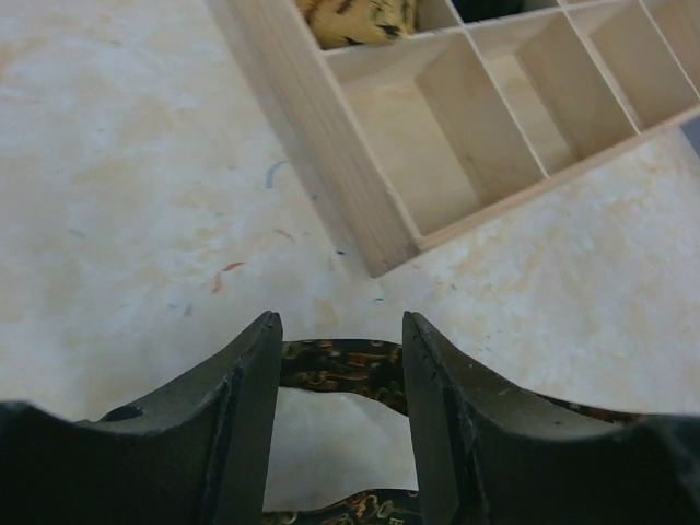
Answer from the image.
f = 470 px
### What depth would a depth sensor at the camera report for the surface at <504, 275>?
Looks like 31.4 cm.

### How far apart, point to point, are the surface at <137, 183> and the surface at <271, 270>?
About 8.0 cm, straight-line.

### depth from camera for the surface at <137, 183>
23.4 cm or so.

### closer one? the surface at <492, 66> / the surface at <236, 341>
The surface at <236, 341> is closer to the camera.

